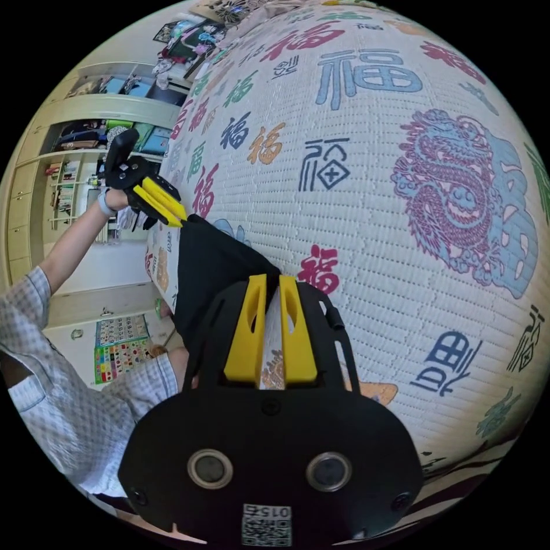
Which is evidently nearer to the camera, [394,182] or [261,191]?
[394,182]

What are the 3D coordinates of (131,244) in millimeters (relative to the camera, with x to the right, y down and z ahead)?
(-2110, -470, 1842)

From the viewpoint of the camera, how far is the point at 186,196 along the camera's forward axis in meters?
0.344

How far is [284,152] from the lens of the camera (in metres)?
0.160

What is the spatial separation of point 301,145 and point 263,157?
0.057 m

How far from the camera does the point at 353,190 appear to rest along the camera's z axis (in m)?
0.122

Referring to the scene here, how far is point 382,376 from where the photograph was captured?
116 mm

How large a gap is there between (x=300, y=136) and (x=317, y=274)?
0.511ft

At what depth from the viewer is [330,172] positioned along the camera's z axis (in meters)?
0.132

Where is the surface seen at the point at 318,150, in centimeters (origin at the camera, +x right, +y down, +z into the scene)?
(4.4, -12.5, 13.5)

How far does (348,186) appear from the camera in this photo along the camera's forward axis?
0.124m

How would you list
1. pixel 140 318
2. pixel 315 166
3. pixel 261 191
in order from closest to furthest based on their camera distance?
1. pixel 315 166
2. pixel 261 191
3. pixel 140 318

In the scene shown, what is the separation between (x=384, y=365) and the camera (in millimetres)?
115

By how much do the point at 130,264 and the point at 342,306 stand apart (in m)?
2.940

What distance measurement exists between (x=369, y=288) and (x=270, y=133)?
0.217m

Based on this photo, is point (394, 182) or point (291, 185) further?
point (291, 185)

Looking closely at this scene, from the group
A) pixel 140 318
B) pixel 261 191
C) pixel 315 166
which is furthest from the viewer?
pixel 140 318

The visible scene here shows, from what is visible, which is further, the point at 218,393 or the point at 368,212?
the point at 368,212

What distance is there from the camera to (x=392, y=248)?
0.108m

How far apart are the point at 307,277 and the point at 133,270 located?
296.1 cm

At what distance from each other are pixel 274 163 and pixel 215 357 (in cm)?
20.2

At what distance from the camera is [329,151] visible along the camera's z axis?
128 millimetres

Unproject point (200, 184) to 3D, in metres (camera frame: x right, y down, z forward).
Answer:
(-0.152, -0.186, 0.290)
